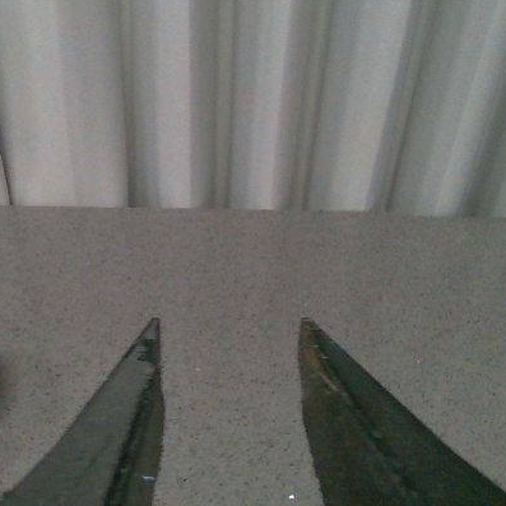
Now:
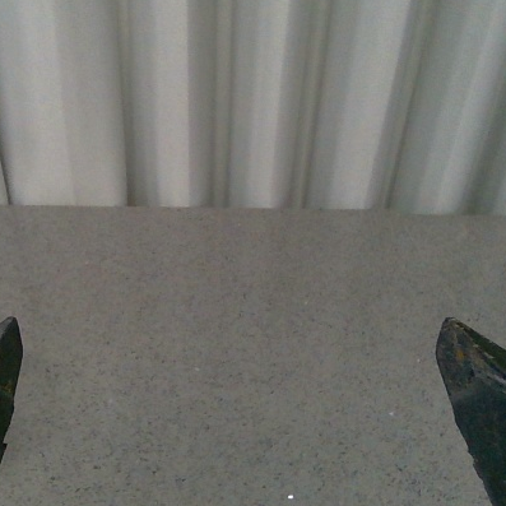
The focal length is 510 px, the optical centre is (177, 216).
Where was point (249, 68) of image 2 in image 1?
[250, 69]
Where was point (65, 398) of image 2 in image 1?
[67, 398]
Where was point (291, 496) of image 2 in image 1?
[292, 496]
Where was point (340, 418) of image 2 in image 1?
hidden
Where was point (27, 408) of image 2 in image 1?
[29, 408]
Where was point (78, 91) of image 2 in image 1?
[80, 92]
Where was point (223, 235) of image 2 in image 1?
[224, 236]
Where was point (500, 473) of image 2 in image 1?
on the gripper
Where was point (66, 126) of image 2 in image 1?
[68, 127]
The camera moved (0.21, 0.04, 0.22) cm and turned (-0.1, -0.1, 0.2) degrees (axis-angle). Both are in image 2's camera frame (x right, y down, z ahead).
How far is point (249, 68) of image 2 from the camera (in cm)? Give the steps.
In image 1: (250, 69)
Lens distortion: small
Without the rotation = (250, 69) rotated by (0.1, 0.1, -0.2) degrees = (250, 68)
Disparity in x = 250 - 249 = 1 px, too small to triangulate
Depth ~ 67.0 cm
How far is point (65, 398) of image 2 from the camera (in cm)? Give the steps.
In image 1: (67, 398)
Lens distortion: small
Without the rotation = (67, 398) rotated by (0.1, 0.1, -0.2) degrees = (69, 397)
Disparity in x = 69 - 65 = 4 px, too small to triangulate
Depth ~ 44.1 cm
